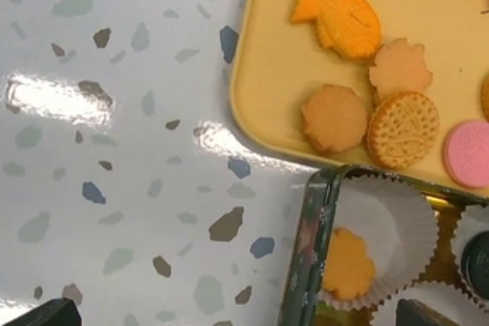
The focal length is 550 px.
When handing tools across in bottom-to-top image order, which of the loose cookies at (400, 67) or the orange cookie at (347, 264) passes over first?
1: the loose cookies 2: the orange cookie
2
If you guide a person sharing the camera's view toward the orange cookie at (347, 264) by clock directions, with 12 straight ahead, is it closer to 3 o'clock or 9 o'clock?
1: 9 o'clock 2: 3 o'clock
2
From the camera's view, which way should the gripper move to reach the orange cookie at (347, 264): right or left?
1: right 2: left
1
